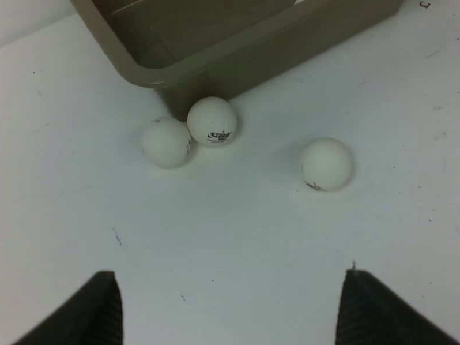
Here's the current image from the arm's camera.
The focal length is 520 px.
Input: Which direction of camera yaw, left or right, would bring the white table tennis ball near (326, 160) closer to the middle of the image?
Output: right
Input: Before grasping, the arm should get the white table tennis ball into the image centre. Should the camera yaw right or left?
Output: right
